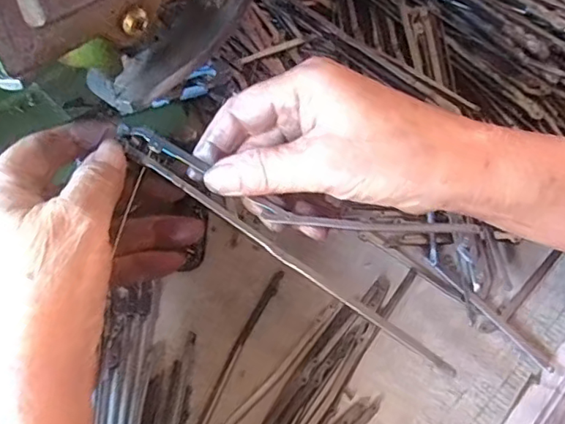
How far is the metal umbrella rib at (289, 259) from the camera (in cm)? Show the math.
Edges: (124, 146), (455, 374)
Physical size ≈ 18.1 cm
Size in pixels = √((455 − 124)² + (374 − 146)²) = 402 px
Focal length ≈ 570 px
Distance from the camera = focal length × physical size ÷ size in pixels = 570 × 18.1 ÷ 402 = 25.7 cm
